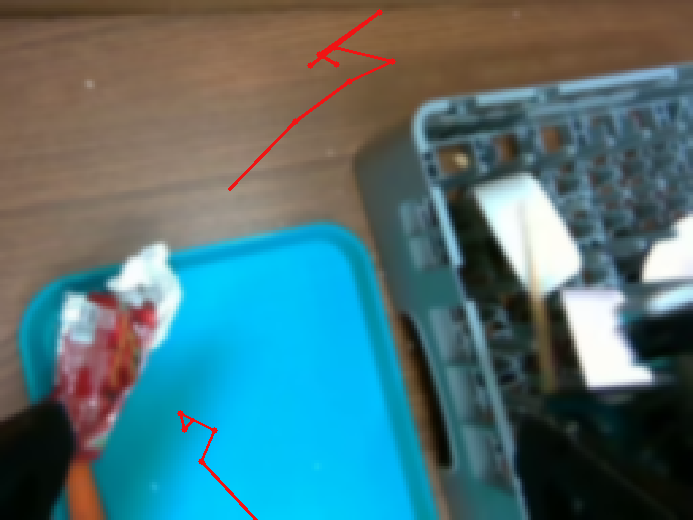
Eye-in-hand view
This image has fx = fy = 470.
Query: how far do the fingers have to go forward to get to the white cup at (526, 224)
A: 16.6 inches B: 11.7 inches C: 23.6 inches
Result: B
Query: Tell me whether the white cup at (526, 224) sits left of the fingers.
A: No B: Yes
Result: A
